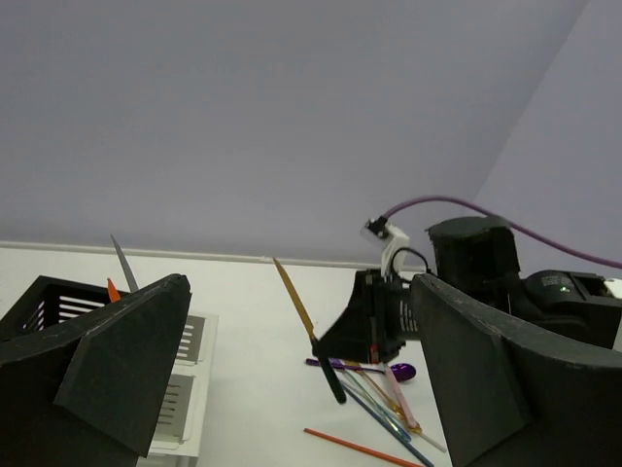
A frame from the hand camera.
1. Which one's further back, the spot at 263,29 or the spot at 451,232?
the spot at 263,29
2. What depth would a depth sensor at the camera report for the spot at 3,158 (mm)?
approximately 603 millimeters
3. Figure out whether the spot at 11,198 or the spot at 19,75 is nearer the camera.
the spot at 19,75
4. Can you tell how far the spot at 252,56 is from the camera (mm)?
approximately 649 millimeters
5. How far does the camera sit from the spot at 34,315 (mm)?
approximately 407 millimeters
